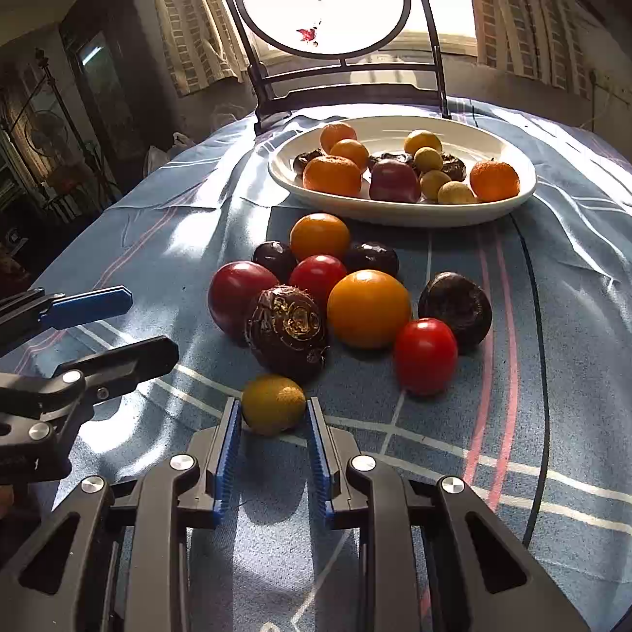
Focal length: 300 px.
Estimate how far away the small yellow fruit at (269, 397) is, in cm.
12.5
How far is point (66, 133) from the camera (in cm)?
142.3
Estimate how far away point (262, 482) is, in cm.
11.2
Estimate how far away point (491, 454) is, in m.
0.09
